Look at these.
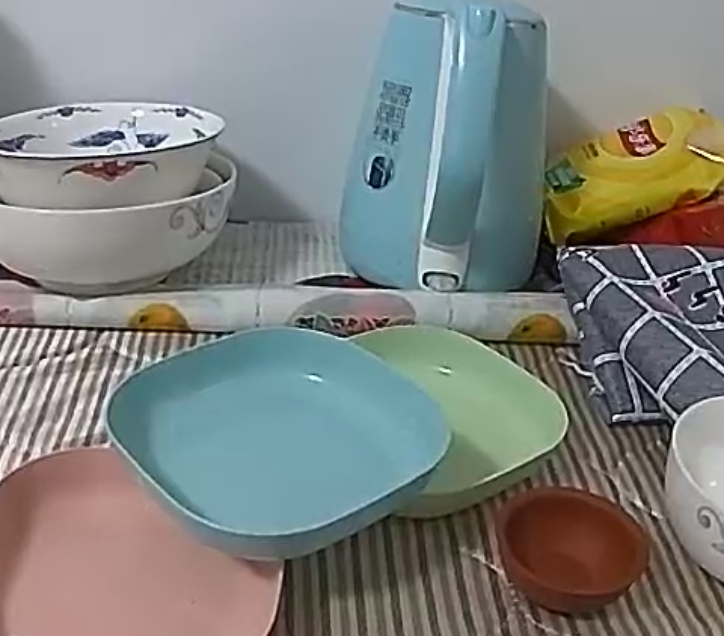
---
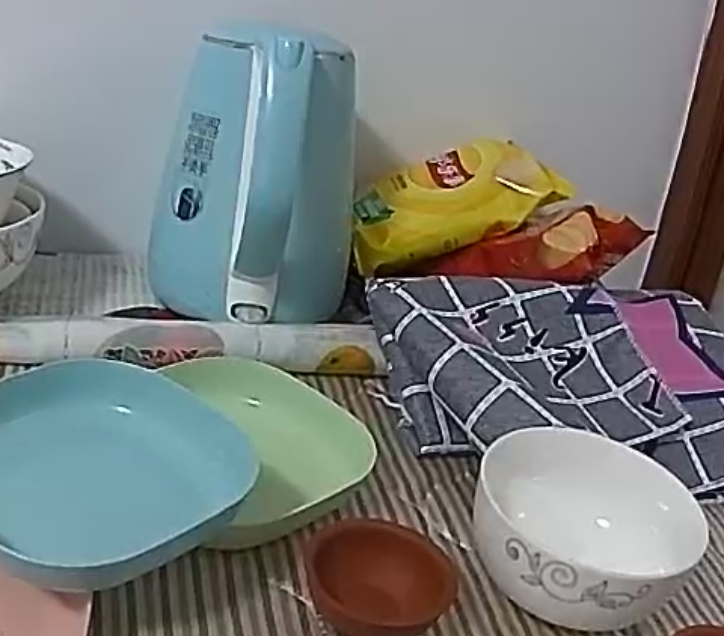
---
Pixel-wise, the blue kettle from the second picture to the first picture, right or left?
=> right
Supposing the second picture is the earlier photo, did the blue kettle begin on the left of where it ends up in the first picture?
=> yes
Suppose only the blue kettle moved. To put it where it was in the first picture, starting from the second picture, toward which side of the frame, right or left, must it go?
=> right
